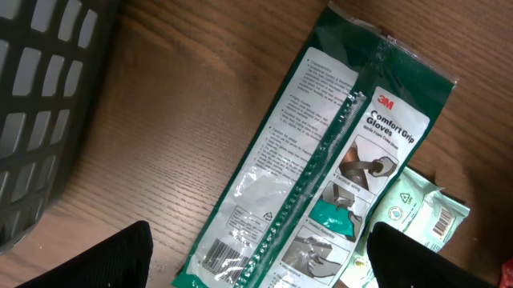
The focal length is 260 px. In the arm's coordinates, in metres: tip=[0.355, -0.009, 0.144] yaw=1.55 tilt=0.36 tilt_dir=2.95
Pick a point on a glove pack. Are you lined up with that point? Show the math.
Glove pack: at (321, 160)
Where the gripper would land: (246, 165)
Gap right in the picture ≈ 0.066 m
Gap up in the picture ≈ 0.006 m
Picture right, in the arm's axes = (cos(yaw), sin(yaw)) = (cos(1.55), sin(1.55)) = (0.021, 1.000)
Picture up, in the arm's axes = (-sin(yaw), cos(yaw)) = (-1.000, 0.021)
Move = gap right × picture right + gap up × picture up = 0.066 × (0.021, 1.000) + 0.006 × (-1.000, 0.021) = (-0.005, 0.066) m
Target = tip + move = (0.355, -0.009) + (-0.005, 0.066) = (0.350, 0.057) m
Distance to move = √((-0.005)² + 0.066²) = 0.066 m
Lined up (within 0.02 m)? 0.066 ≥ 0.02, so no
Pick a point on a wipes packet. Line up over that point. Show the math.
Wipes packet: at (417, 209)
Where the gripper would land: (246, 165)
Gap right in the picture ≈ 0.155 m
Gap up in the picture ≈ -0.037 m
Picture right, in the arm's axes = (cos(yaw), sin(yaw)) = (cos(1.55), sin(1.55)) = (0.021, 1.000)
Picture up, in the arm's axes = (-sin(yaw), cos(yaw)) = (-1.000, 0.021)
Move = gap right × picture right + gap up × picture up = 0.155 × (0.021, 1.000) + (-0.037) × (-1.000, 0.021) = (0.040, 0.154) m
Target = tip + move = (0.355, -0.009) + (0.040, 0.154) = (0.395, 0.145) m
Distance to move = √(0.040² + 0.154²) = 0.159 m
Lined up to begin with (within 0.02 m)? 0.159 ≥ 0.02, so no
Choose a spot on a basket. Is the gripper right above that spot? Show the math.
Basket: at (40, 103)
Where the gripper would land: (246, 165)
Gap right in the picture ≈ -0.134 m
Gap up in the picture ≈ 0.051 m
Picture right, in the arm's axes = (cos(yaw), sin(yaw)) = (cos(1.55), sin(1.55)) = (0.021, 1.000)
Picture up, in the arm's axes = (-sin(yaw), cos(yaw)) = (-1.000, 0.021)
Move = gap right × picture right + gap up × picture up = -0.134 × (0.021, 1.000) + 0.051 × (-1.000, 0.021) = (-0.054, -0.133) m
Target = tip + move = (0.355, -0.009) + (-0.054, -0.133) = (0.301, -0.142) m
Distance to move = √((-0.054)² + (-0.133)²) = 0.144 m
Lined up (within 0.02 m)? 0.144 ≥ 0.02, so no
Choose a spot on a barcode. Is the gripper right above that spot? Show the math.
Barcode: at (218, 256)
Where the gripper would land: (246, 165)
Gap right in the picture ≈ -0.026 m
Gap up in the picture ≈ -0.086 m
Picture right, in the arm's axes = (cos(yaw), sin(yaw)) = (cos(1.55), sin(1.55)) = (0.021, 1.000)
Picture up, in the arm's axes = (-sin(yaw), cos(yaw)) = (-1.000, 0.021)
Move = gap right × picture right + gap up × picture up = -0.026 × (0.021, 1.000) + (-0.086) × (-1.000, 0.021) = (0.085, -0.028) m
Target = tip + move = (0.355, -0.009) + (0.085, -0.028) = (0.440, -0.037) m
Distance to move = √(0.085² + (-0.028)²) = 0.089 m
Lined up (within 0.02 m)? 0.089 ≥ 0.02, so no
